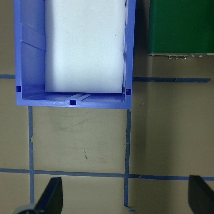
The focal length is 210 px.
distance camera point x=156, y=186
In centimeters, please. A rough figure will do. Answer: 51cm
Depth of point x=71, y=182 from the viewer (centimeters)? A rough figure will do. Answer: 52cm
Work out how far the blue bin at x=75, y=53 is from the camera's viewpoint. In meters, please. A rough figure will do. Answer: 0.44m
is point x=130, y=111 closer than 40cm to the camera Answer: no
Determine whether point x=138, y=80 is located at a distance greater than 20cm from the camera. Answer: yes
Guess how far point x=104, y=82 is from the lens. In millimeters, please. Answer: 448mm
